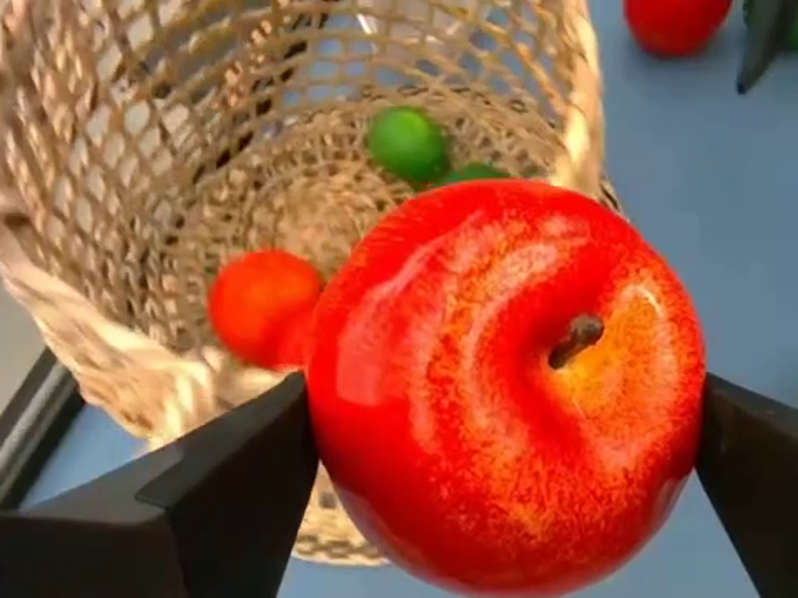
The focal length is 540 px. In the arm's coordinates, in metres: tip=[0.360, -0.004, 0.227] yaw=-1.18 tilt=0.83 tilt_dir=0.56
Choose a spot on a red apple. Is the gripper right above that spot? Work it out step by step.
Red apple: pixel (507, 382)
Spot straight below the gripper: (511, 398)
Error right in the picture: about 0.002 m
Error up in the picture: about -0.005 m, ignoring height (the point only appears above the landing spot because of the viewpoint)
Picture right, in the arm's axes = (cos(yaw), sin(yaw)) = (cos(-1.18), sin(-1.18)) = (0.381, -0.925)
Picture up, in the arm's axes = (-sin(yaw), cos(yaw)) = (0.925, 0.381)
Move = error right * picture right + error up * picture up = 0.002 * (0.381, -0.925) + (-0.005) * (0.925, 0.381) = (-0.004, -0.004) m
Goal = tip + move = (0.360, -0.004) + (-0.004, -0.004) = (0.356, -0.008) m
Distance to move = sqrt((-0.004)^2 + (-0.004)^2) = 0.006 m
Lined up (within 0.02 m)? 0.006 < 0.02, so yes
